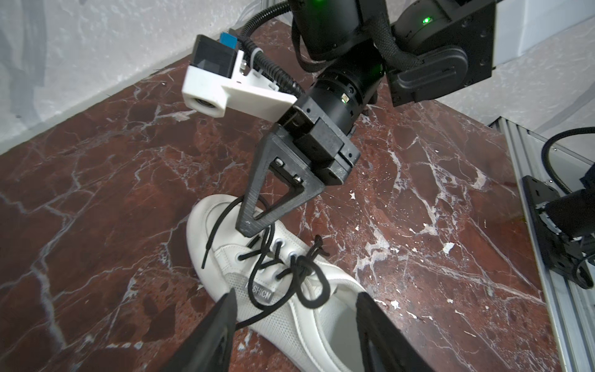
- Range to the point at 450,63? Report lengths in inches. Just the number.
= 6.2
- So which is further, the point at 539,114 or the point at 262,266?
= point at 539,114
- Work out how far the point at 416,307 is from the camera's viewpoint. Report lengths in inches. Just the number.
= 10.1
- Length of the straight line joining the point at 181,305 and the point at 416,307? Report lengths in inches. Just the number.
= 10.5
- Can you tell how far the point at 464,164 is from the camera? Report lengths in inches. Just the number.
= 16.9
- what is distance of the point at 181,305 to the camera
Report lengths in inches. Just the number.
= 8.1
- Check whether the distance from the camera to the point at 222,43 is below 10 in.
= Yes
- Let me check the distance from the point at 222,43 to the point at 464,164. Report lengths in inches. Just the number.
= 19.2
